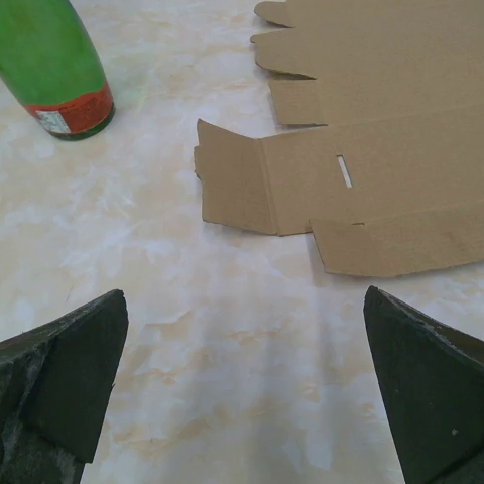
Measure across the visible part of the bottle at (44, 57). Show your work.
Physical span ≈ 6.5 cm
Endpoints: (2, 79), (88, 36)
Span in the image = √((88 − 2)² + (79 − 36)²) = 96 px
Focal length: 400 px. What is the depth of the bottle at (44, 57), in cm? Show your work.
Depth = focal length × physical span / span in the image = 400 × 6.5 / 96 = 27.1 cm
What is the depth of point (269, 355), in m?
0.21
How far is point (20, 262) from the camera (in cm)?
25.8
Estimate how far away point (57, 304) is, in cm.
23.9
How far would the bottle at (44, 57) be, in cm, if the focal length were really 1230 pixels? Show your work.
Depth = focal length × physical span / span in the image = 1230 × 6.5 / 96 = 83.3 cm
